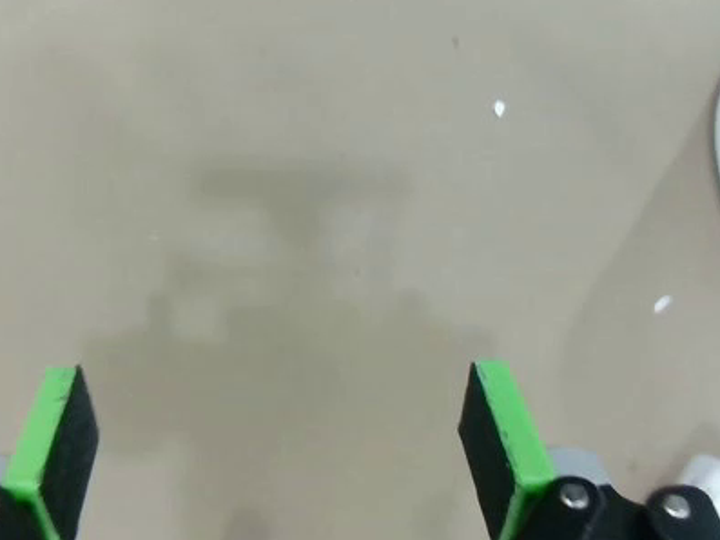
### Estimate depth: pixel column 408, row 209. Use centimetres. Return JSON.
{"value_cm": 25}

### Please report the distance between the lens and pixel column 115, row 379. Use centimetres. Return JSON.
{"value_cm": 24}

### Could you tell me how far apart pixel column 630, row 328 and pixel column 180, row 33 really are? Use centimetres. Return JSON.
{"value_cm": 21}

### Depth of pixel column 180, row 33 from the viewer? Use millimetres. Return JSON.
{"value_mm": 234}

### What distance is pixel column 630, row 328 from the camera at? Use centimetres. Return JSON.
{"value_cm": 26}

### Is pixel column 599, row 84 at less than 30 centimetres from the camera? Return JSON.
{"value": true}

